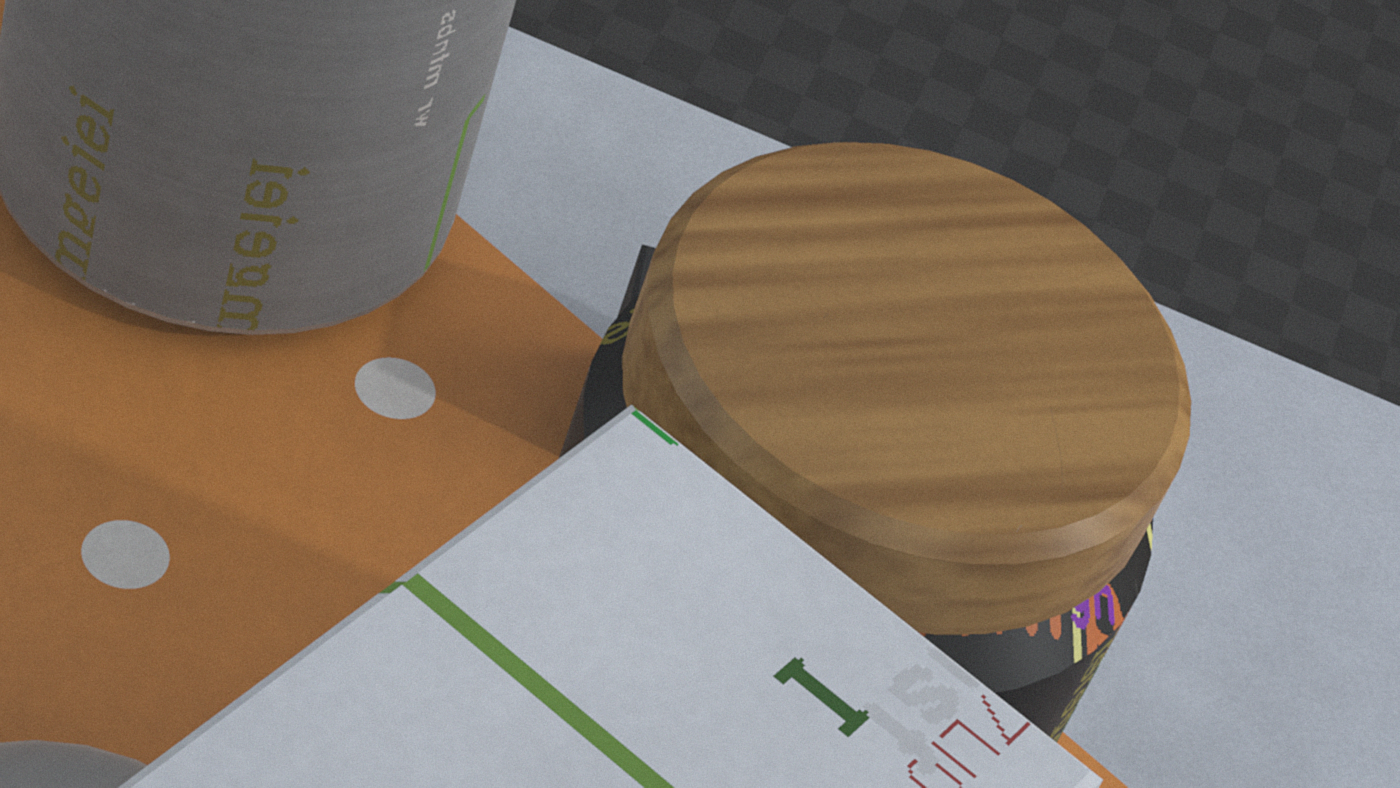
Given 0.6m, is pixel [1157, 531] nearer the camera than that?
yep
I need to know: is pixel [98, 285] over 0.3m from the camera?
yep
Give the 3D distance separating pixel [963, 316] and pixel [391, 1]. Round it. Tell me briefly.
Best guess: 0.11m.
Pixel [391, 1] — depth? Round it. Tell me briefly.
0.41m.
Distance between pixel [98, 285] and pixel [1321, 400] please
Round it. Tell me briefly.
Around 0.18m, point to point.
